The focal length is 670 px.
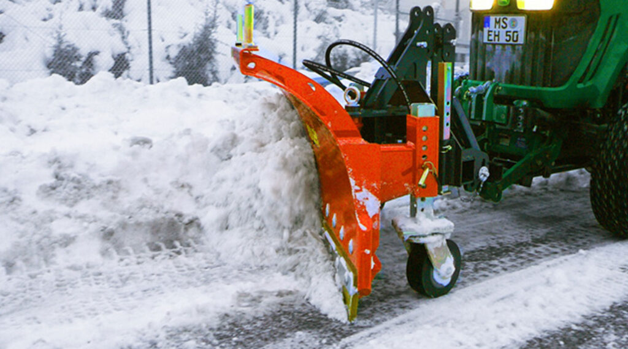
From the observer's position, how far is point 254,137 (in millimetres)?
4141

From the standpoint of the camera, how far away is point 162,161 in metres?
4.82

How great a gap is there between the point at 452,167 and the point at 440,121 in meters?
0.25

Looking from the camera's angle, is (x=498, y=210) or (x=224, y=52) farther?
(x=224, y=52)

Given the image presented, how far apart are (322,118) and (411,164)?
0.51m

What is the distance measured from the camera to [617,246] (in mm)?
4336

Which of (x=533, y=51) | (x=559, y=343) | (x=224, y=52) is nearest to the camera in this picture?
(x=559, y=343)

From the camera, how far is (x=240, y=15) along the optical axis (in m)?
3.35

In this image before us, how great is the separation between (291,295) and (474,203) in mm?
2329

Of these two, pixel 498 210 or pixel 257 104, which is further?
pixel 498 210

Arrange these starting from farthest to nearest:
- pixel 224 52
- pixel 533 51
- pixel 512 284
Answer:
pixel 224 52
pixel 533 51
pixel 512 284

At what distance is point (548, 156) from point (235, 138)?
7.08ft

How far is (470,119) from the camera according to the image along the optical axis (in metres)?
4.77

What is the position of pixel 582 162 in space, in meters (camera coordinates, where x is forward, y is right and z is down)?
(4.87, 1.95, -0.08)

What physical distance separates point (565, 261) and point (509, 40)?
157 centimetres

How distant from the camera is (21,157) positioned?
4.86m

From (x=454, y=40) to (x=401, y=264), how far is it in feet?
4.40

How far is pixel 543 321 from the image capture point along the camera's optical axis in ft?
10.6

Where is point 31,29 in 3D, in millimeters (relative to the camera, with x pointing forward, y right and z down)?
(10695, -4513, -2313)

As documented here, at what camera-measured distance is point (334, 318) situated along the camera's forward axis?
3240 millimetres

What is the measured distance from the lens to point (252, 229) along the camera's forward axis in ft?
13.2

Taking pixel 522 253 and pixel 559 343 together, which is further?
pixel 522 253

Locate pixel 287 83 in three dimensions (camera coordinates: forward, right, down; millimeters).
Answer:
(3166, -123, -429)
